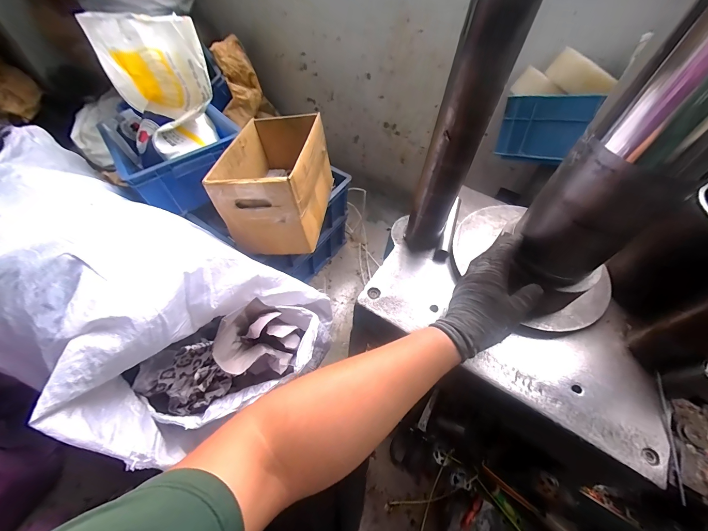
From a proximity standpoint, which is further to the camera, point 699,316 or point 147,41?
point 147,41

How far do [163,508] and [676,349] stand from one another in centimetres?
61.6

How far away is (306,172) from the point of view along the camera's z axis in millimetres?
633

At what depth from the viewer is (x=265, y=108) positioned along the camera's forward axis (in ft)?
3.771

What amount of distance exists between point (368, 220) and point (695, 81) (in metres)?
1.008

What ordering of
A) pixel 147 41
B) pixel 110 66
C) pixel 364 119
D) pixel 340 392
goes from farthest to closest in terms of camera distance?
pixel 364 119, pixel 110 66, pixel 147 41, pixel 340 392

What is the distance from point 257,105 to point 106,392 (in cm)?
97.6

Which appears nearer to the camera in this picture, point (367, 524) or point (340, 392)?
point (340, 392)

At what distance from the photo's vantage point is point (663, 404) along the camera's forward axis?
1.384 ft

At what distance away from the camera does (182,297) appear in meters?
0.480

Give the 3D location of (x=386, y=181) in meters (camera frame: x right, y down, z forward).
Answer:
(0.144, -0.372, 1.323)

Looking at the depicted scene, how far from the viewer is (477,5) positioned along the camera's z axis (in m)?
0.289

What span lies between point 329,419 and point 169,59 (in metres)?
0.834

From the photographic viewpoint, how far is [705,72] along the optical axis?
0.791ft

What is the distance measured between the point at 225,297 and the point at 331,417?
0.337 m

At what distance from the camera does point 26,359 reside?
0.469m

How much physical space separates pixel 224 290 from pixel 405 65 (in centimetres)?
90.0

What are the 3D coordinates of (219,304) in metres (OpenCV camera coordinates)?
(-0.243, 0.071, 0.545)

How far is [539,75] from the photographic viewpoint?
0.664m

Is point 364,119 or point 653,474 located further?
point 364,119

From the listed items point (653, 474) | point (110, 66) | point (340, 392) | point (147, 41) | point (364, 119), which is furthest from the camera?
point (364, 119)

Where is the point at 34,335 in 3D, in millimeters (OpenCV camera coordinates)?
(-480, 105, 452)

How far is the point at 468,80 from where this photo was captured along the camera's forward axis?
335 millimetres
